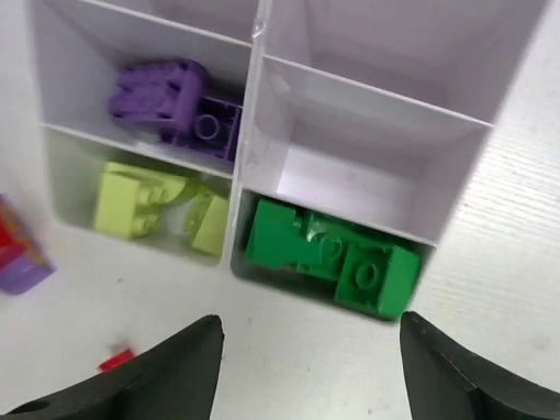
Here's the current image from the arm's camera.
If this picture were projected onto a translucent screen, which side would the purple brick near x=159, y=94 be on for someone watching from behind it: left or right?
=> Right.
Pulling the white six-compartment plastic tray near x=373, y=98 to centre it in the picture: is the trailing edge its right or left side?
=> Right.
